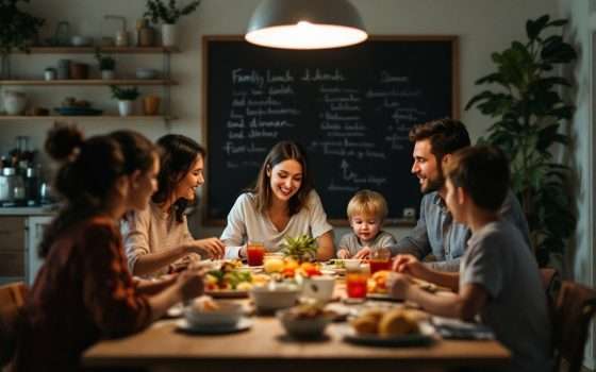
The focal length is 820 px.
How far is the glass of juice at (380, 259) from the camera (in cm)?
278.9
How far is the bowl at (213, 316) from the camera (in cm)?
194.5
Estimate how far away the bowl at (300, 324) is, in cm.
186.2
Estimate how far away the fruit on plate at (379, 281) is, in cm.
256.4
